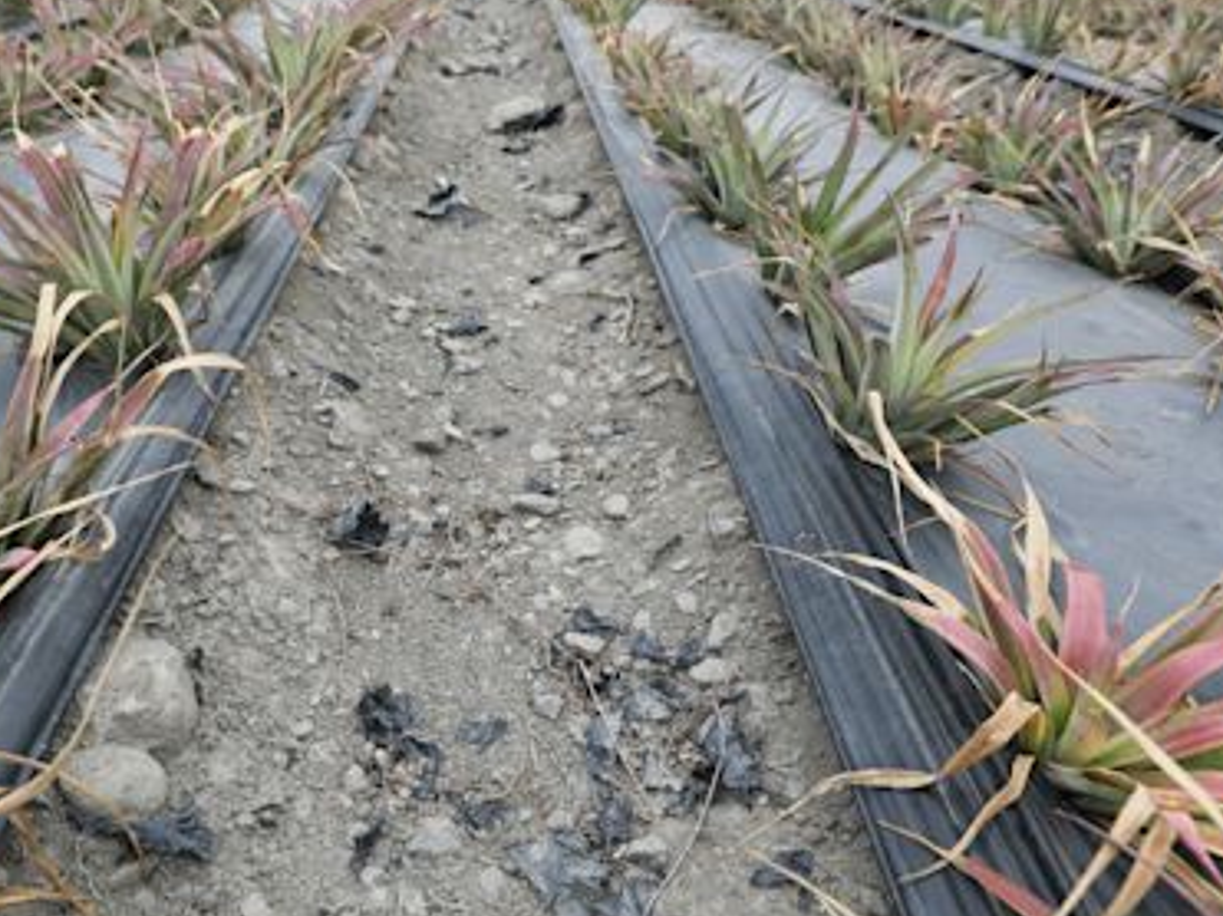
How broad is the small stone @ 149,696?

Somewhere near 2.9 inches.

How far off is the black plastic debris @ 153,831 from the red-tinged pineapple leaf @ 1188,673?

It comes to 28.5 inches.

